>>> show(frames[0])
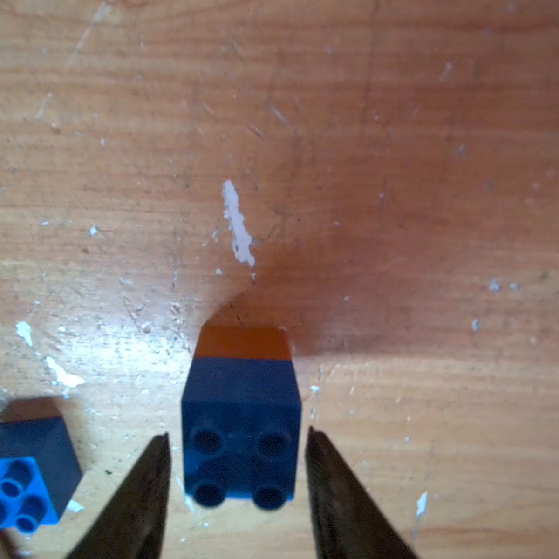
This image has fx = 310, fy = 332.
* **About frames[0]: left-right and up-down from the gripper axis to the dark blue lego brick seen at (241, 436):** Right by 0.0 centimetres, then up by 1.4 centimetres
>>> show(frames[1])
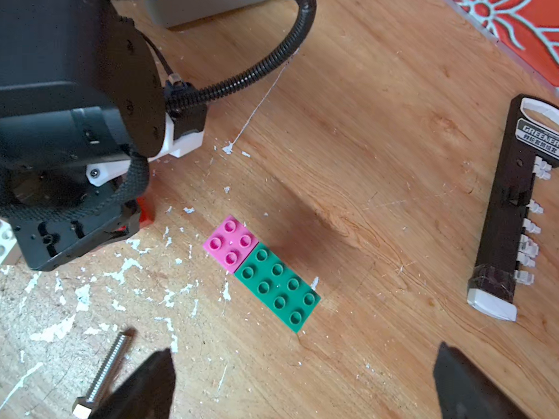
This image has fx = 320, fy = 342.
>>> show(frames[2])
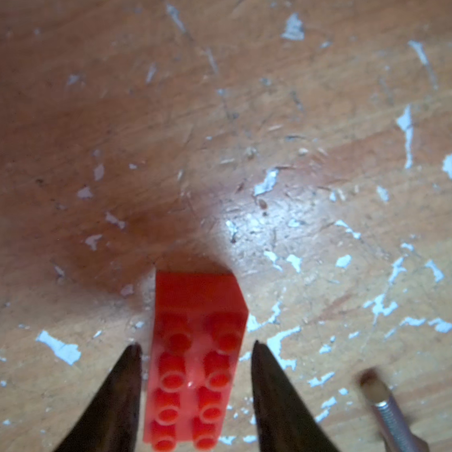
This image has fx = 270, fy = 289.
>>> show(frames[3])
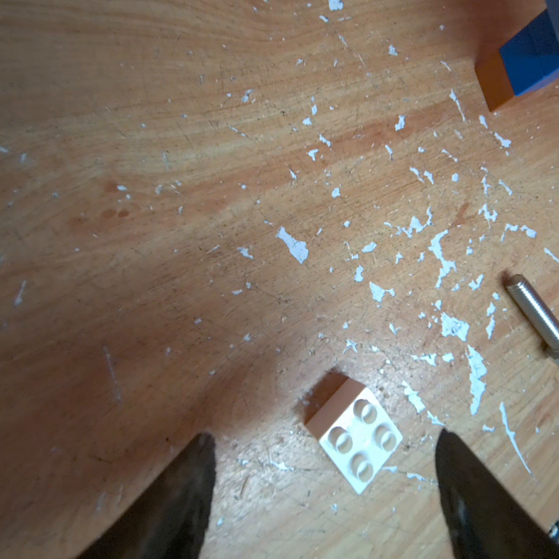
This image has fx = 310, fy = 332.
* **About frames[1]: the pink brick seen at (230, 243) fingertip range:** 16.8 centimetres
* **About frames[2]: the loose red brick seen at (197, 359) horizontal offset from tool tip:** Right by 0.2 centimetres
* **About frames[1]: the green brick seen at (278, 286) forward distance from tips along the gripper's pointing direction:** 12.8 centimetres
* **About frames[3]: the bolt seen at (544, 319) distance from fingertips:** 18.6 centimetres
